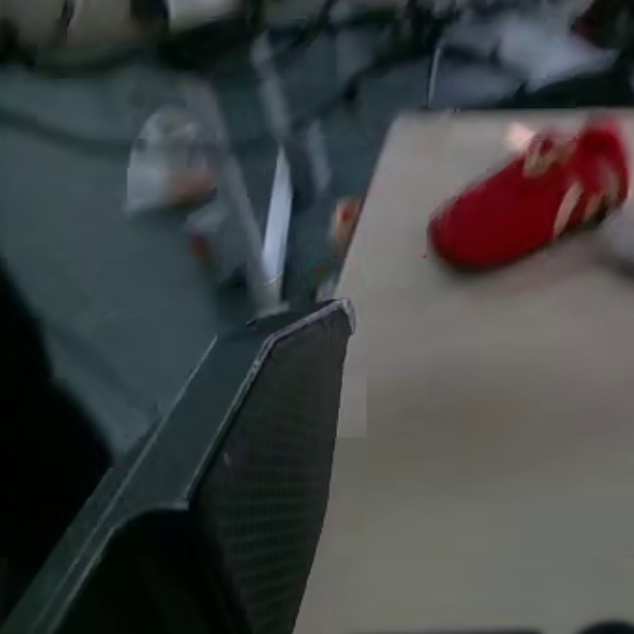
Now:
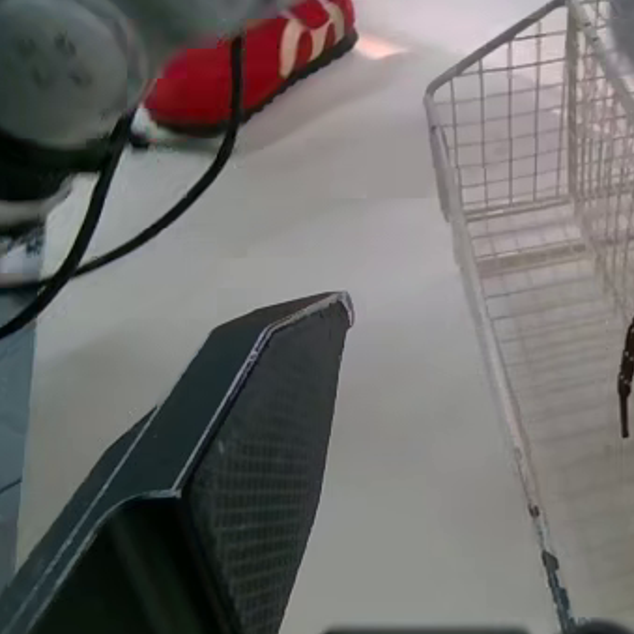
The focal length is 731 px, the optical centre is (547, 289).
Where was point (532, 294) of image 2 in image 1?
out of view
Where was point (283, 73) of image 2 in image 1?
[555, 231]
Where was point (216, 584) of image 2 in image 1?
on the gripper
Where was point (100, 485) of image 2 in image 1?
on the gripper
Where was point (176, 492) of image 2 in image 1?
on the gripper
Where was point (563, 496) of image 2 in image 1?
out of view
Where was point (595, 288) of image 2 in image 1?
out of view
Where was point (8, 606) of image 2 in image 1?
on the gripper
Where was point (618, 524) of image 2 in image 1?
out of view
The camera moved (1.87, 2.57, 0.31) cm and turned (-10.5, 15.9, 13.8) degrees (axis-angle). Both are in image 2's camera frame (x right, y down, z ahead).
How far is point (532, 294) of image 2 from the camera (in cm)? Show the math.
In image 1: out of view, so can't triangulate
Depth ≈ 38.3 cm
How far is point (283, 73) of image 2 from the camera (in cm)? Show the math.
In image 1: (555, 231)
Lens distortion: small
Corrected for the turn = (555, 231) rotated by (10.5, -15.9, -13.8) degrees = (313, 113)
Parallax in y = 113 - 73 = 40 px
Pixels from centre = 113 - 289 = -176 px
Depth = (focal length × move down - pixels from centre × move ahead) / parallax = (731 × 2.57 - (-176) × 0.31) / 40 = (1878.67 - (-54.56)) / 40 = 1933.23 / 40 = 48.3 cm
